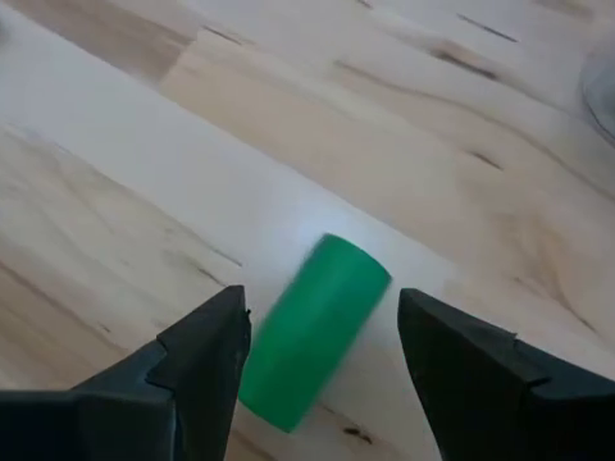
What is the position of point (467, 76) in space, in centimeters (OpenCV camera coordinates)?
(6.7, -6.6, 18.0)

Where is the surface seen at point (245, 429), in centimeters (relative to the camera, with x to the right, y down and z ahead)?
(-2.3, 7.3, 15.0)

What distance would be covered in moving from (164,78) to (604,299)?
0.654 ft

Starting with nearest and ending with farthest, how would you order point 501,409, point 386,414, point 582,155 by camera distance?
point 501,409
point 386,414
point 582,155

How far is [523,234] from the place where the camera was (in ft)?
0.537

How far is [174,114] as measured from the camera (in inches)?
7.09

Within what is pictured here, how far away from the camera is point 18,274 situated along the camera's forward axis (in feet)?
0.543

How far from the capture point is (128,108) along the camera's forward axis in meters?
0.182

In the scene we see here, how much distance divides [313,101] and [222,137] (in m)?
0.042

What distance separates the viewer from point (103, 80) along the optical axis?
185 mm

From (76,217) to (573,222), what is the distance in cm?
20.0

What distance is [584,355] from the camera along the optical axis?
153 millimetres

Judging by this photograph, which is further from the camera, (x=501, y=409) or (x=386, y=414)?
(x=386, y=414)

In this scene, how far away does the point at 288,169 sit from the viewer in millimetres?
173

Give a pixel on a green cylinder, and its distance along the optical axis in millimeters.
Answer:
(310, 329), 131 millimeters

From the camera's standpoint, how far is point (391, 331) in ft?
0.514

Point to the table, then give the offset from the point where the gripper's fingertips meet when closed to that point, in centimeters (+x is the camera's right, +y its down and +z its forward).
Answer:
(62, 192), offset (-11.1, -3.5, 6.4)

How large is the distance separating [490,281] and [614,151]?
0.242ft

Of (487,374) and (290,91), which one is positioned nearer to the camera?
(487,374)
